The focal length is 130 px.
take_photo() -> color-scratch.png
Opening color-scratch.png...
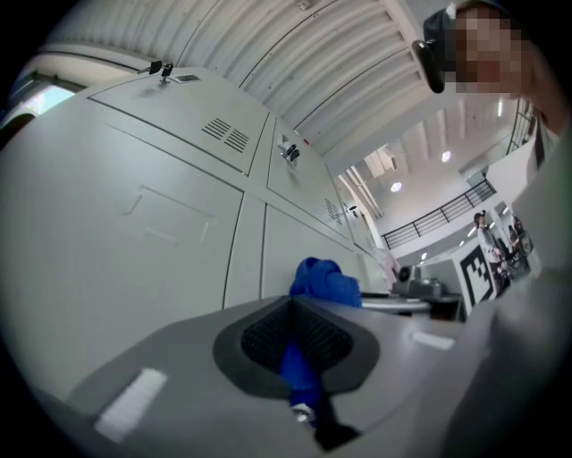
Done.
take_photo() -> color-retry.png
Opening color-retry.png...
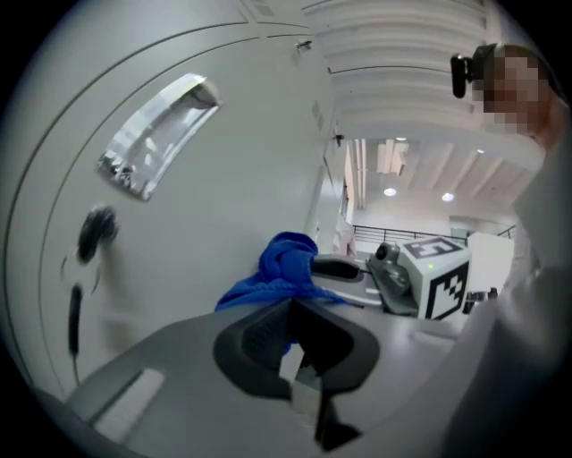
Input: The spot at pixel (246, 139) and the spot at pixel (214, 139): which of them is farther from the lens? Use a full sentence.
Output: In this photo, of the spot at pixel (246, 139) and the spot at pixel (214, 139), the more distant one is the spot at pixel (246, 139).
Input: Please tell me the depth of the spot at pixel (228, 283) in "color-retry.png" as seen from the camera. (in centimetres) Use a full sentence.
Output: The depth of the spot at pixel (228, 283) in "color-retry.png" is 12.8 centimeters.
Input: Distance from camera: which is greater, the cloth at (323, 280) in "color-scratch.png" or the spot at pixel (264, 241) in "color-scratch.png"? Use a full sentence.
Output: Between the cloth at (323, 280) in "color-scratch.png" and the spot at pixel (264, 241) in "color-scratch.png", the more distant from the lens is the spot at pixel (264, 241) in "color-scratch.png".
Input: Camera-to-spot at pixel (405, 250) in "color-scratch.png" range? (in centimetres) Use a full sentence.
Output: Seen from the camera, the spot at pixel (405, 250) in "color-scratch.png" lies at a depth of 481.0 centimeters.
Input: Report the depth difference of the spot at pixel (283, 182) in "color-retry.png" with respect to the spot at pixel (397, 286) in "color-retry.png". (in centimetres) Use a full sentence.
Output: The offset in depth of the spot at pixel (283, 182) in "color-retry.png" relative to the spot at pixel (397, 286) in "color-retry.png" is 10.2 centimeters.
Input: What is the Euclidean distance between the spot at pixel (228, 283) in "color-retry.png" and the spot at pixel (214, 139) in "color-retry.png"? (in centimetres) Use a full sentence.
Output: Measured in 3D, the distance from the spot at pixel (228, 283) in "color-retry.png" to the spot at pixel (214, 139) in "color-retry.png" is 13.7 centimeters.
